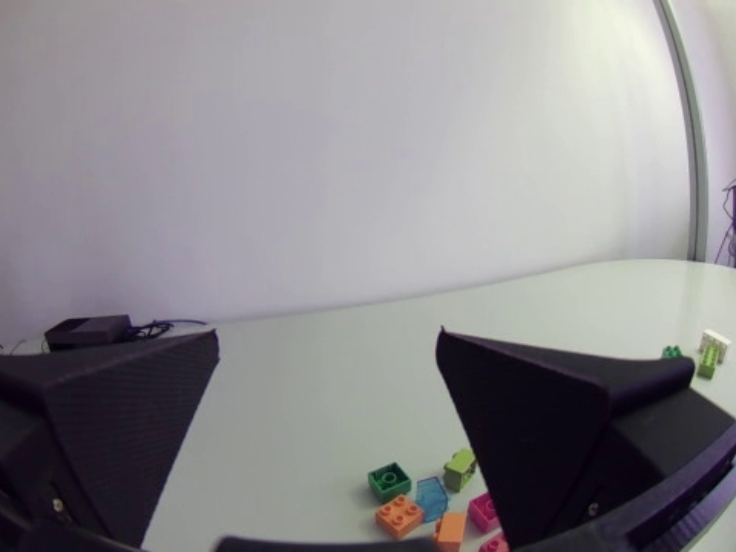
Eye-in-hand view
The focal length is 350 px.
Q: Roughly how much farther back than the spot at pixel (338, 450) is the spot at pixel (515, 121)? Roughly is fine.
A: My estimate is 40 cm.
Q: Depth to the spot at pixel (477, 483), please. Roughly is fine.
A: Roughly 29 cm.
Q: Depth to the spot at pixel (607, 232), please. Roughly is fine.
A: Its depth is about 90 cm.
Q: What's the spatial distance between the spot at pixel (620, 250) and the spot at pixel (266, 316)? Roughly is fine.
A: Around 110 cm, point to point.
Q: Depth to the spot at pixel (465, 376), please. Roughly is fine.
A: Roughly 10 cm.
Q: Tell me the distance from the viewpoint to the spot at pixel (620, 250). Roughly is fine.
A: 92 cm, roughly.
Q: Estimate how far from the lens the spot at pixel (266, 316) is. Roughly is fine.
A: The depth is 81 cm.
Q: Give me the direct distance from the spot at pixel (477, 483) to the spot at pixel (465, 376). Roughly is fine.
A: Looks like 28 cm.
